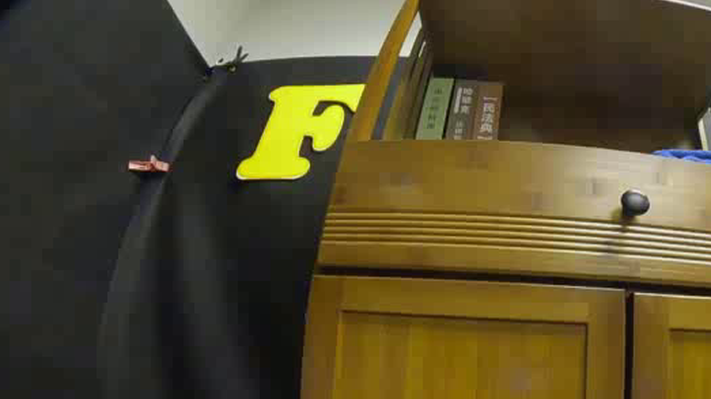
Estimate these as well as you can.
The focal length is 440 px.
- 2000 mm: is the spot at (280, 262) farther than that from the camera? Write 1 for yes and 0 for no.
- 0
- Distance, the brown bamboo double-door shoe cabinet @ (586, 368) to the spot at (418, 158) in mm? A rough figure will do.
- 278 mm
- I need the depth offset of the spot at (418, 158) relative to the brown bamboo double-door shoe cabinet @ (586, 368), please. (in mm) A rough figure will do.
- 148 mm
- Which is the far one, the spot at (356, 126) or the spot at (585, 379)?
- the spot at (356, 126)
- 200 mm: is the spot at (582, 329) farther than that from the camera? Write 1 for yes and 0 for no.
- 1
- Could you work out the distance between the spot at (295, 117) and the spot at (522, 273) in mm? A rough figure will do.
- 856 mm
